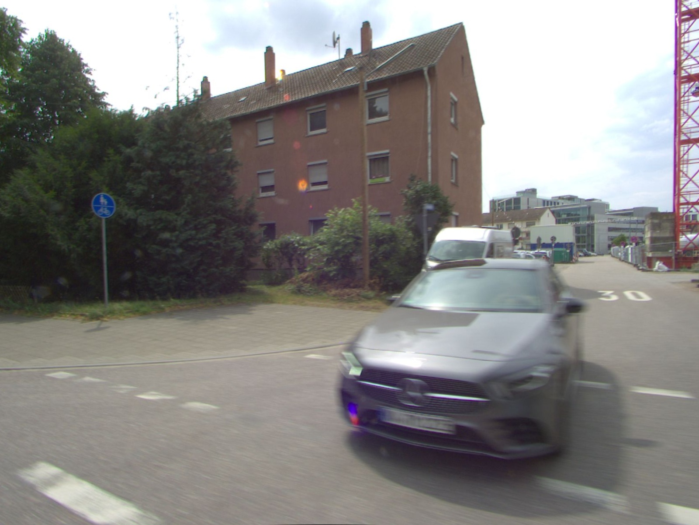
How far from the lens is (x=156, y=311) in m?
11.3

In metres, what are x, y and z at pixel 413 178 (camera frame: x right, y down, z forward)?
(2.59, -3.28, 17.74)

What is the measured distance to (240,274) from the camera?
1694 centimetres

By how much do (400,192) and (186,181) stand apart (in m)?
10.1

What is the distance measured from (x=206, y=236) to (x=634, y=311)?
1231 centimetres

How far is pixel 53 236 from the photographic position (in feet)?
38.7

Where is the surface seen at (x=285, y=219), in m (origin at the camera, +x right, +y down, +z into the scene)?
(-3.49, -2.25, 23.17)

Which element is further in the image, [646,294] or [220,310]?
[646,294]

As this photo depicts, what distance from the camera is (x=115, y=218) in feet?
40.9

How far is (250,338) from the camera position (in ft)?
27.4

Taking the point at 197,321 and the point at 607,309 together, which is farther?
the point at 607,309

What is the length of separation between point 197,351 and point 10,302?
9039mm

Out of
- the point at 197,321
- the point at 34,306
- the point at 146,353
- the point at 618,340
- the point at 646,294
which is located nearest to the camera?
the point at 146,353

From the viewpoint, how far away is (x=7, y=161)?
19624 mm

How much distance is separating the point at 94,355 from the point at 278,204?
55.9ft

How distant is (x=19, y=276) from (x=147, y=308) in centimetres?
745

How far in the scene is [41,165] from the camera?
1343 cm

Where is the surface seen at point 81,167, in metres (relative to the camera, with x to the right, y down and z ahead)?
(-9.22, -3.13, 14.24)

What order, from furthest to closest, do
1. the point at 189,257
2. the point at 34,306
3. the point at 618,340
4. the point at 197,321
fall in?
the point at 189,257, the point at 34,306, the point at 197,321, the point at 618,340

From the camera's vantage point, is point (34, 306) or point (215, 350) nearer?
point (215, 350)

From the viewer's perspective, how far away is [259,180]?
2411 cm

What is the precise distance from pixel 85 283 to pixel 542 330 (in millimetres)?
15190

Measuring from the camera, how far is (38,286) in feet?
46.5
